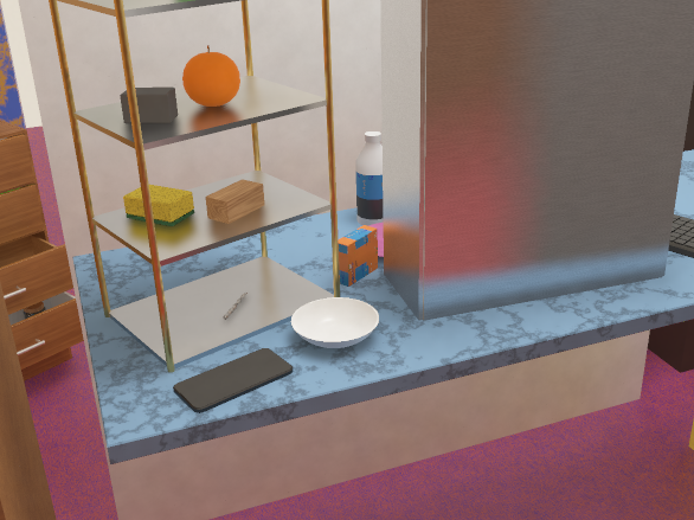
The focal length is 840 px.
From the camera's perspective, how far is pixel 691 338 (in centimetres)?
266.7

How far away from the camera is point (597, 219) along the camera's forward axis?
4.207 ft

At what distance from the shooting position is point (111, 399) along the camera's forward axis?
1.107m

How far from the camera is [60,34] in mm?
1116

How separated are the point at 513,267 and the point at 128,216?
0.581 m

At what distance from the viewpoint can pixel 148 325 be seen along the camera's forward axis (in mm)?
1264

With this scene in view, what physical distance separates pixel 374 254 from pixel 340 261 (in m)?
0.077

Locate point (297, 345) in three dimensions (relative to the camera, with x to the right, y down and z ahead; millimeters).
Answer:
(-71, 124, 1215)

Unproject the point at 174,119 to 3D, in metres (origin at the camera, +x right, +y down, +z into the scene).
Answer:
(-0.231, -0.189, 1.119)

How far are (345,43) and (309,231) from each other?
47.1cm

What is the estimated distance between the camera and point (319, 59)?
1789 mm

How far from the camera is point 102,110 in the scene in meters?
1.166

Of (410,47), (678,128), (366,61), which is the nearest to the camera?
(410,47)

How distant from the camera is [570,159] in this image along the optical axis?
1.222 m

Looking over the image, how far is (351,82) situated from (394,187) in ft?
2.051

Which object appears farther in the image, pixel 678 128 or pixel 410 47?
pixel 678 128

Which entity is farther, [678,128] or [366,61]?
[366,61]

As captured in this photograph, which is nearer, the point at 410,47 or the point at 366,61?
the point at 410,47

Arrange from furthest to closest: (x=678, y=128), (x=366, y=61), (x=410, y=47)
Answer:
(x=366, y=61) → (x=678, y=128) → (x=410, y=47)

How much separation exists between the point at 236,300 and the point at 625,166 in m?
0.635

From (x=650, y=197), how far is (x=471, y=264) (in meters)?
0.307

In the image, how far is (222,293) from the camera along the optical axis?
1.349 m

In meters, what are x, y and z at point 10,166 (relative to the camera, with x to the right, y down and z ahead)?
(-1.022, -0.284, 2.536)
